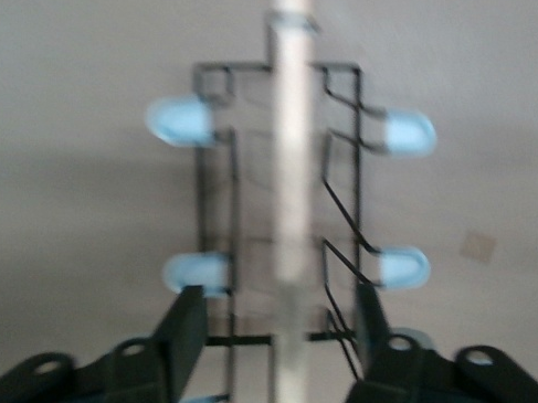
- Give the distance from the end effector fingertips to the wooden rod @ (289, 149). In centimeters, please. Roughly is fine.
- 13 cm
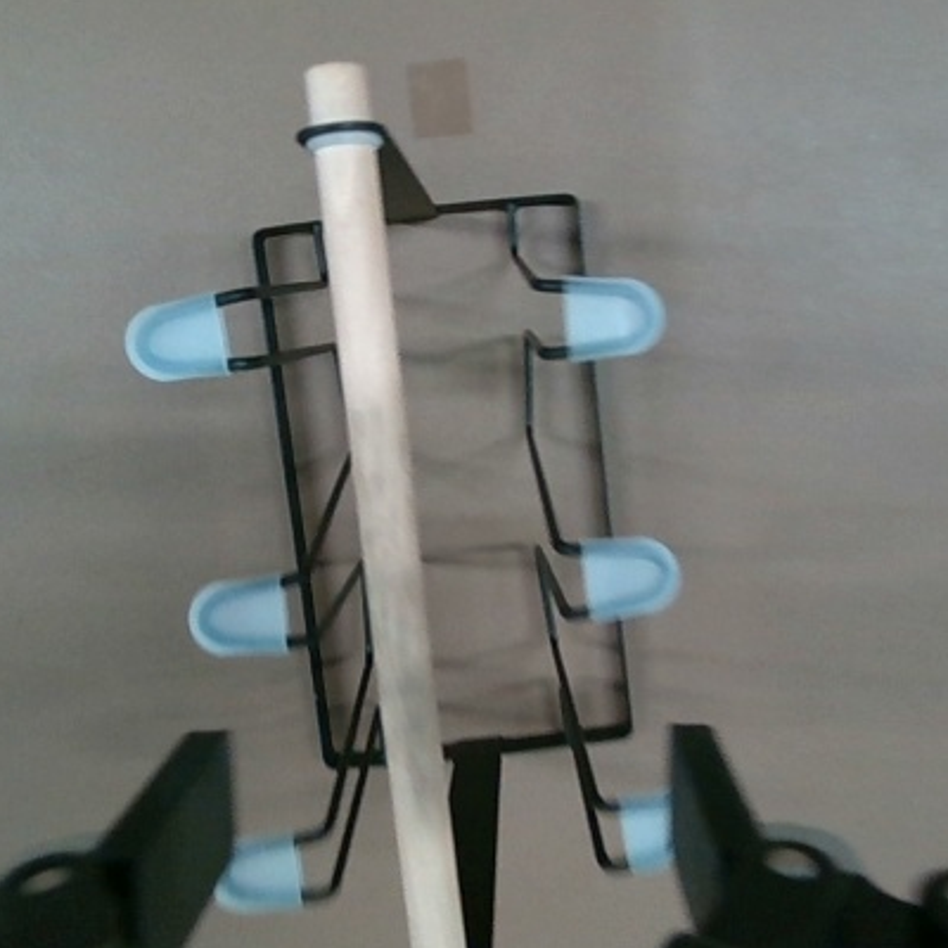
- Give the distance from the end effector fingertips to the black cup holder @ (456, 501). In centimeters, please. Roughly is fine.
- 22 cm
